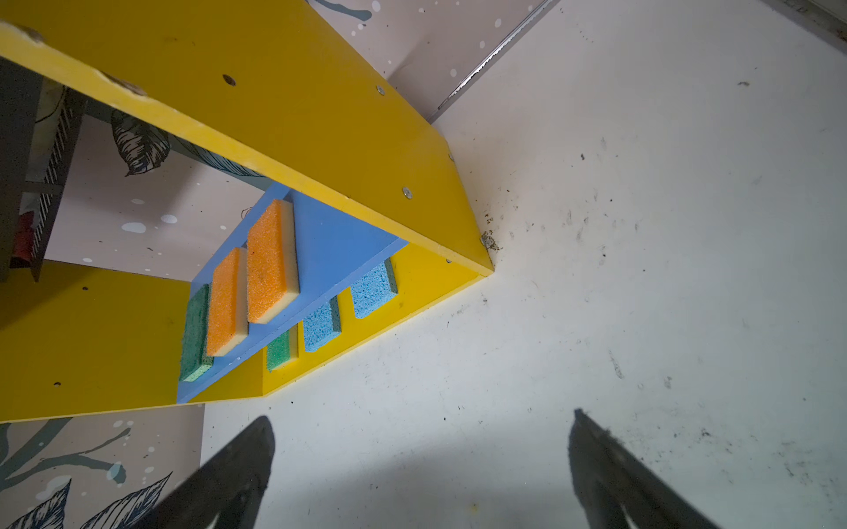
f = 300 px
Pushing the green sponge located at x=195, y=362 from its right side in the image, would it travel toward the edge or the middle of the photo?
the edge
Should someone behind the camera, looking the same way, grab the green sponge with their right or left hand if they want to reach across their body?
right
